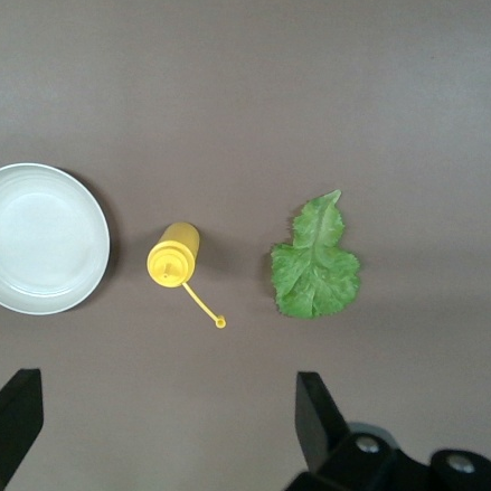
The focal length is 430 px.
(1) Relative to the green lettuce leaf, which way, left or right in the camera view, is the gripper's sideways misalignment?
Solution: Left.
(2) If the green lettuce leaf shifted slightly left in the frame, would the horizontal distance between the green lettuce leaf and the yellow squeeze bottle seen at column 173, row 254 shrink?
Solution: Yes.
